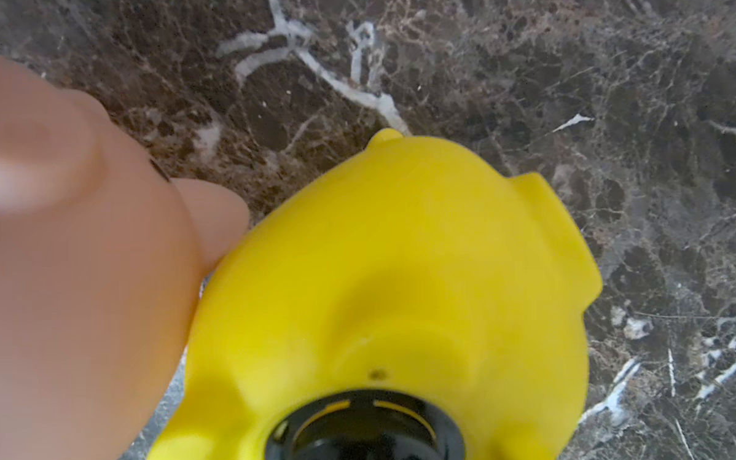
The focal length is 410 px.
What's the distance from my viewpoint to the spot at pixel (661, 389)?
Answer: 23 cm.
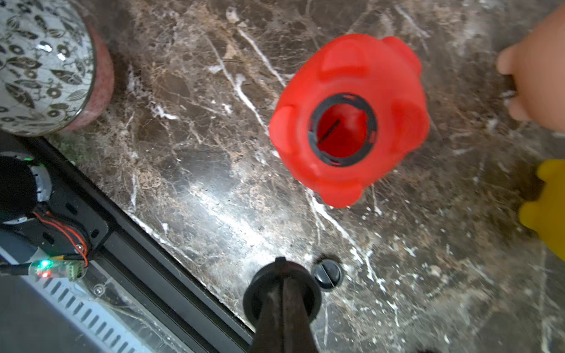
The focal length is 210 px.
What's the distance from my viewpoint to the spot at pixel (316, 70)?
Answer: 13 cm.
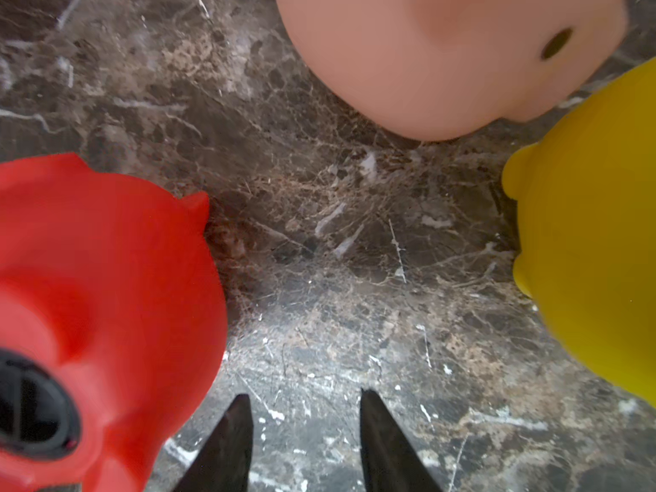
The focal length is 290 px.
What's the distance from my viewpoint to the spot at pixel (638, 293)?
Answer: 9 cm.
